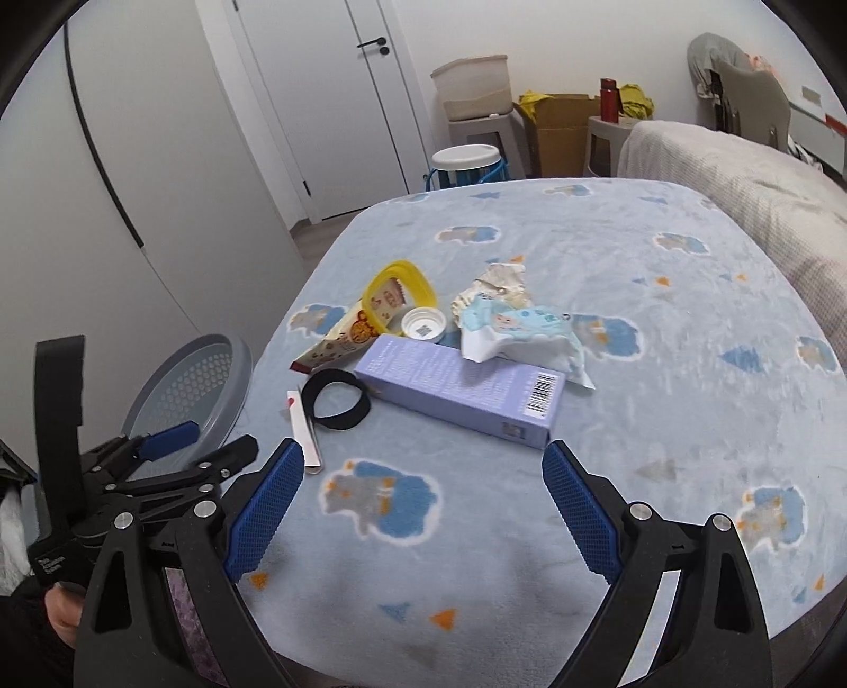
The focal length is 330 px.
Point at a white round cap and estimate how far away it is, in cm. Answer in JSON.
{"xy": [424, 323], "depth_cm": 30.8}
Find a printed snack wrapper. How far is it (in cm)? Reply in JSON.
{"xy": [344, 339], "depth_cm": 28.1}
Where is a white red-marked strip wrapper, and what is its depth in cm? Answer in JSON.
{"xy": [305, 432], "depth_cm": 24.0}
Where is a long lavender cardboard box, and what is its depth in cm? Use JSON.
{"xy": [459, 390], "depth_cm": 21.2}
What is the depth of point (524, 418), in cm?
18.6
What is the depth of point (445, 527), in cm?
18.2
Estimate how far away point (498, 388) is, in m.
0.205
